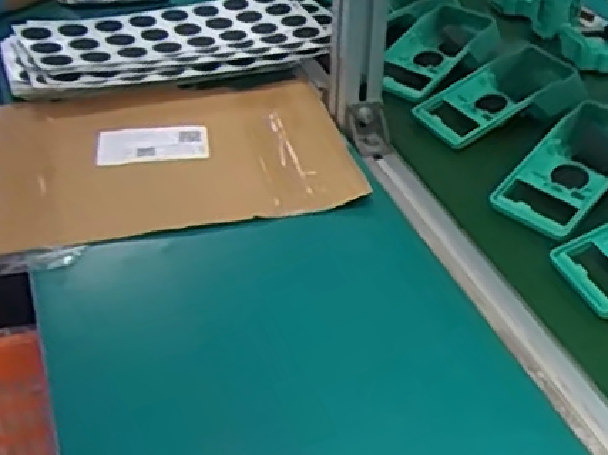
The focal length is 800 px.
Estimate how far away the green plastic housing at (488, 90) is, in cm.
86.5
